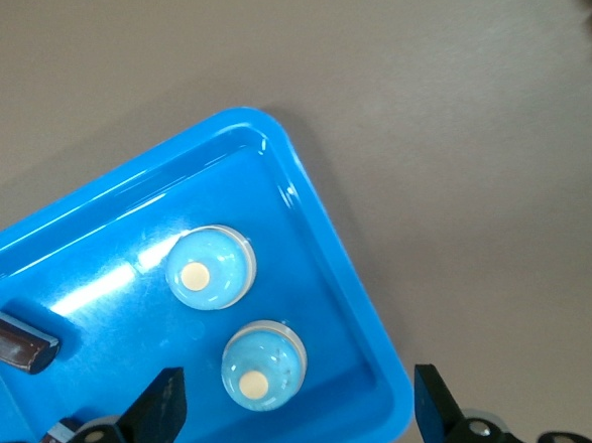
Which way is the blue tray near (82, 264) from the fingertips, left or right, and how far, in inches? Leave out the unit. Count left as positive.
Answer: 7
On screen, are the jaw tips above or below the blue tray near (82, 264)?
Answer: below
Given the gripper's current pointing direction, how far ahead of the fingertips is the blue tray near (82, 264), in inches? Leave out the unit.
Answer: 6
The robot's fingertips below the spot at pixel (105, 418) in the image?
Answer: no
